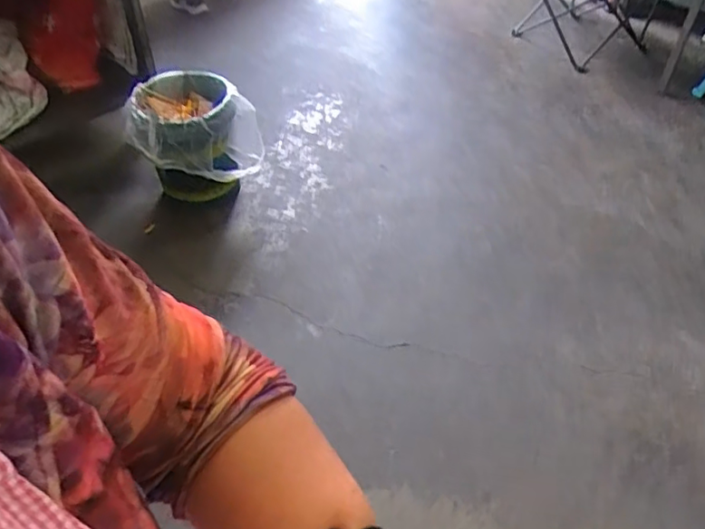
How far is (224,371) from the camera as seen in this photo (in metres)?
0.329

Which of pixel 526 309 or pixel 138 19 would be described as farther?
pixel 138 19

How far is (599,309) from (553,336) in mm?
168

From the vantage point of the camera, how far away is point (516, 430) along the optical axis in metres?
1.524

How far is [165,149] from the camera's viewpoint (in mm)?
1720

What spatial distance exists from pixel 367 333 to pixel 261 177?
737 mm

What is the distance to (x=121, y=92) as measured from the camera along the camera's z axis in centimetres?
210.5

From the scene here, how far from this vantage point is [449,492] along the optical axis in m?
1.331

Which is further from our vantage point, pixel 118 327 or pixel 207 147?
pixel 207 147

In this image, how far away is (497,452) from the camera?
145.1 centimetres

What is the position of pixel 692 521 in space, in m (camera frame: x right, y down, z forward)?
(0.731, 0.552, 1.265)

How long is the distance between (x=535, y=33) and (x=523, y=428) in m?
1.827

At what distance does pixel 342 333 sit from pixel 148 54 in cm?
121.4

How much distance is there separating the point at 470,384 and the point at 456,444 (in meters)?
0.229

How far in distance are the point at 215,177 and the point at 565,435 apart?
1.239 meters

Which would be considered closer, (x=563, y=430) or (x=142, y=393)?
(x=142, y=393)

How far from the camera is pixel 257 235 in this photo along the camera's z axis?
1.914 m

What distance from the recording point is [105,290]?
267mm

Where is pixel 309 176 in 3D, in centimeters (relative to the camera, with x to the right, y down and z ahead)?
(-15.3, -31.3, 208.7)

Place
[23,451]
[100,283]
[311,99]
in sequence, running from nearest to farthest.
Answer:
1. [23,451]
2. [100,283]
3. [311,99]

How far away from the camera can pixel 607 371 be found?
155.0 centimetres

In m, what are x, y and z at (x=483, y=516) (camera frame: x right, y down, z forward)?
(0.289, 0.556, 1.298)

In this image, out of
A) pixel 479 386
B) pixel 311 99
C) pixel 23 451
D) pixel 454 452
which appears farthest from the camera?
pixel 311 99
